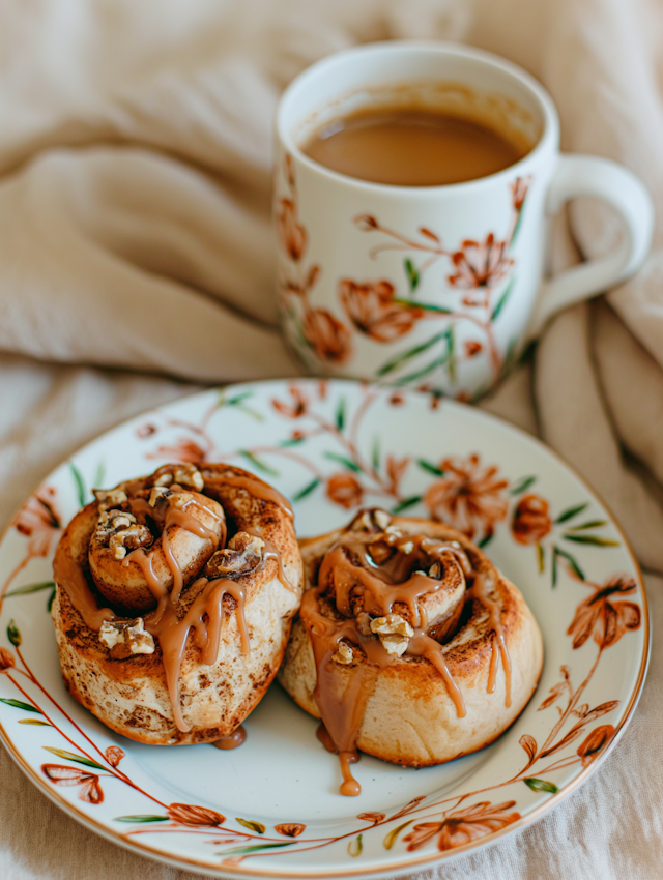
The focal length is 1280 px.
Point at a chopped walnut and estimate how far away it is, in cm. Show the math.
Location: (236, 557)
Edges: (205, 576), (263, 540)
Apparent size = sqrt((263 - 205)^2 + (576 - 540)^2) = 68 px
True size: about 1.8 cm
Distance from the camera = focal length * true size / apparent size = 1280 * 1.8 / 68 = 33.9 cm
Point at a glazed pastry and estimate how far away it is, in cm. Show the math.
Location: (407, 644)
Edges: (324, 536), (486, 743)
Apparent size = sqrt((486 - 324)^2 + (743 - 536)^2) = 263 px
True size: about 7.0 cm
Distance from the camera = focal length * true size / apparent size = 1280 * 7.0 / 263 = 34.1 cm
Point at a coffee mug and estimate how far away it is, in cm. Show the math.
Location: (433, 240)
Edges: (278, 262), (641, 184)
Apparent size = sqrt((641 - 278)^2 + (262 - 184)^2) = 371 px
True size: about 12.2 cm
Distance from the camera = focal length * true size / apparent size = 1280 * 12.2 / 371 = 42.1 cm
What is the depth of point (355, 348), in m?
0.433
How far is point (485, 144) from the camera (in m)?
0.443
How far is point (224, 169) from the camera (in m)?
0.519
